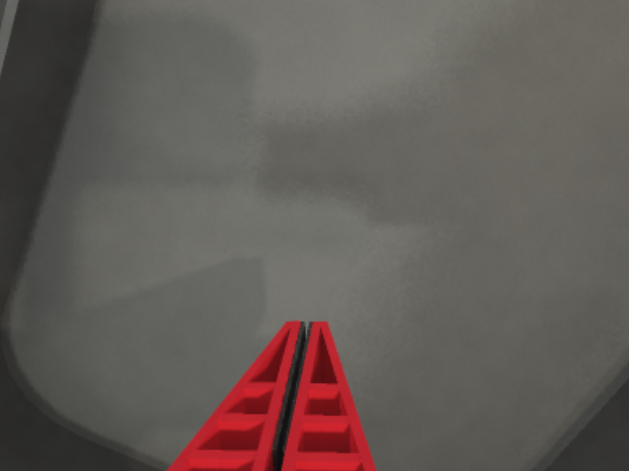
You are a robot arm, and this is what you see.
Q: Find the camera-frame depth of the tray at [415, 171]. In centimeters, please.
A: Depth: 17.9 centimeters.
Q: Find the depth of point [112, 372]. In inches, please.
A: 9.1 inches or so.
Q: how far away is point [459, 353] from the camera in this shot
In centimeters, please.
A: About 20.5 centimeters.
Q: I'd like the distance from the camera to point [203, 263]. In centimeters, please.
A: Its depth is about 20.4 centimeters.
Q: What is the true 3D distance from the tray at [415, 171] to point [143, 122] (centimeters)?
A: Best guess: 8.4 centimeters.
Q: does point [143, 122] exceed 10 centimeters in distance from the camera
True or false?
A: true
